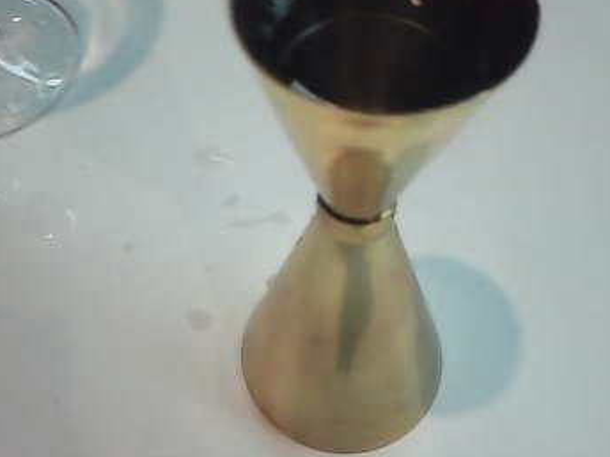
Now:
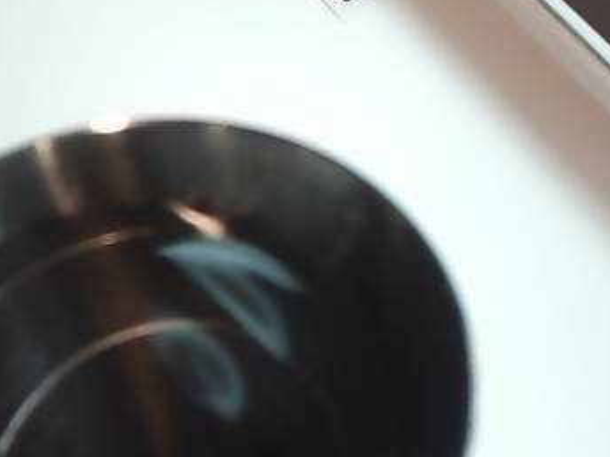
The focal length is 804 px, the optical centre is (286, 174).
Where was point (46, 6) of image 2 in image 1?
out of view
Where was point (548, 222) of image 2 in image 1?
out of view
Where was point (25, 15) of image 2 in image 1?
out of view
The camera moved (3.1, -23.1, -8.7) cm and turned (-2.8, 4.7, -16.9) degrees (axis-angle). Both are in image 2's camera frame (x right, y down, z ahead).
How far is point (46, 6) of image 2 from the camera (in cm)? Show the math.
In image 1: out of view, so can't triangulate
Depth: about 50.9 cm
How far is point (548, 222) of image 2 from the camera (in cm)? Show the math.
In image 1: out of view, so can't triangulate
Depth: about 51.0 cm
